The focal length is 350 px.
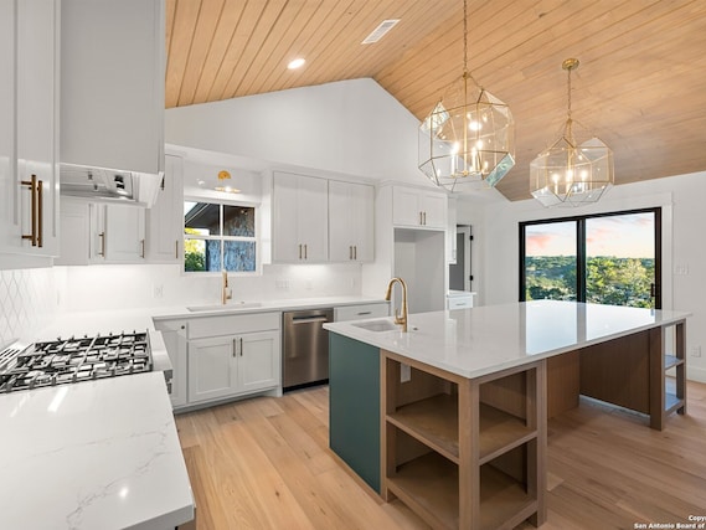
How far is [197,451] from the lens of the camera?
2.45 meters

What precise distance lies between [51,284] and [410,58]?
389 centimetres

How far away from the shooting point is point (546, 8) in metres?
2.81

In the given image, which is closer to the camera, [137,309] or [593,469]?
[593,469]

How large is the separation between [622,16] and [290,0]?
2.52 meters

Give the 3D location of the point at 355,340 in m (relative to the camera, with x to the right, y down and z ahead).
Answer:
(0.01, 0.47, 2.17)

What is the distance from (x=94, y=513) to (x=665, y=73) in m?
4.42

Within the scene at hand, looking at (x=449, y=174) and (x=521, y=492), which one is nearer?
(x=521, y=492)

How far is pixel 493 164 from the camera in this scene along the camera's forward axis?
222cm

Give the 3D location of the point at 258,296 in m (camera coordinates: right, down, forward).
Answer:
(-1.06, 0.35, 3.88)

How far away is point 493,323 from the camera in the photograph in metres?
2.48

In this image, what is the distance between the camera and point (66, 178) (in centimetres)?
146

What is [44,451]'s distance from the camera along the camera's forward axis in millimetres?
793

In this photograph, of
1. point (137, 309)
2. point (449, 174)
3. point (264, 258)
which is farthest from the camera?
point (264, 258)

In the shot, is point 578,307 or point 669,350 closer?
point 578,307

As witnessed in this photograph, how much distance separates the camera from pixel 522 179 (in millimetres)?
5051

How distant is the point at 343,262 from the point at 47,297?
267cm

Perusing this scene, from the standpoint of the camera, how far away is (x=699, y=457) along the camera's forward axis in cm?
245

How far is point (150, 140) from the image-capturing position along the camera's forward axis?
1.31 meters

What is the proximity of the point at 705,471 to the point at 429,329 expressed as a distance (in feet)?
6.47

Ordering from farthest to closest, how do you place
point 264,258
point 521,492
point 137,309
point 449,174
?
point 264,258, point 137,309, point 449,174, point 521,492

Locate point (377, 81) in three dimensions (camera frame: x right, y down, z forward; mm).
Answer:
(302, -2275, 4319)

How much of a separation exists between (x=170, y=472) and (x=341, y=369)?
1.64 metres
